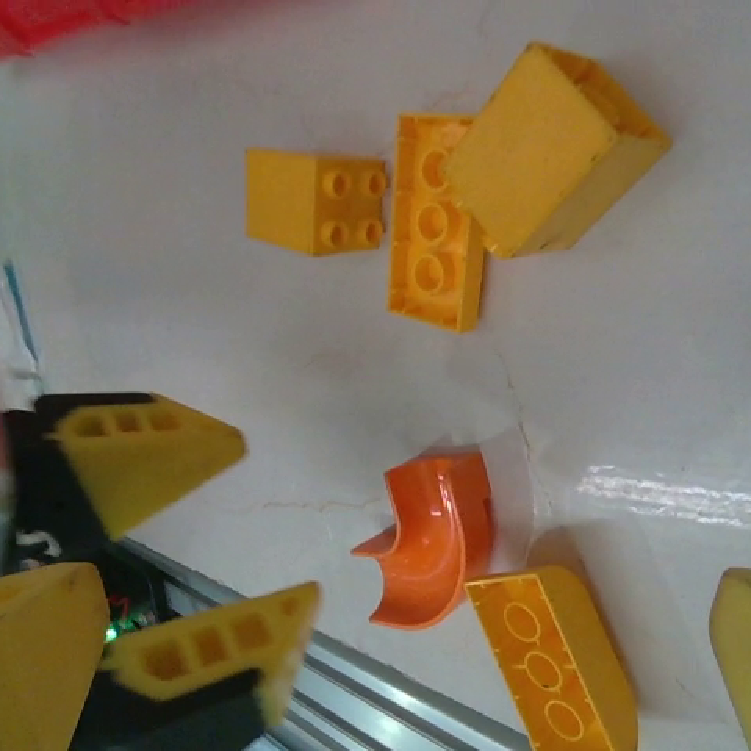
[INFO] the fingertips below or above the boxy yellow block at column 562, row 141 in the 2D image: below
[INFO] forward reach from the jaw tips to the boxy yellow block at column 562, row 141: 7.7 centimetres
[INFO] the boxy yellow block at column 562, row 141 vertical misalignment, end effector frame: 5.8 centimetres up
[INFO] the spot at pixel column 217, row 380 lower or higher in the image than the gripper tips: higher
